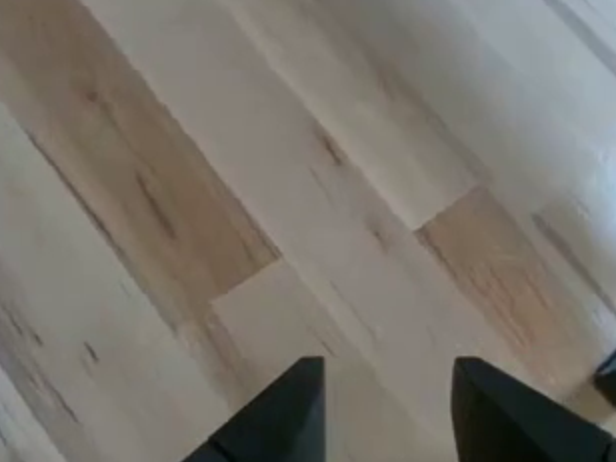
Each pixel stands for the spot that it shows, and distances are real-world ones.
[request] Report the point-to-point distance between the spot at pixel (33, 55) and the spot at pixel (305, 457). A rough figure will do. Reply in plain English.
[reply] Roughly 20 cm.
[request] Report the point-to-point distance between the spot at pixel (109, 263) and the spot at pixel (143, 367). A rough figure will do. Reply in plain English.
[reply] Roughly 3 cm.
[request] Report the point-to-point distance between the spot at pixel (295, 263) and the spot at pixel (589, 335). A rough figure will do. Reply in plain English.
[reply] Roughly 11 cm.
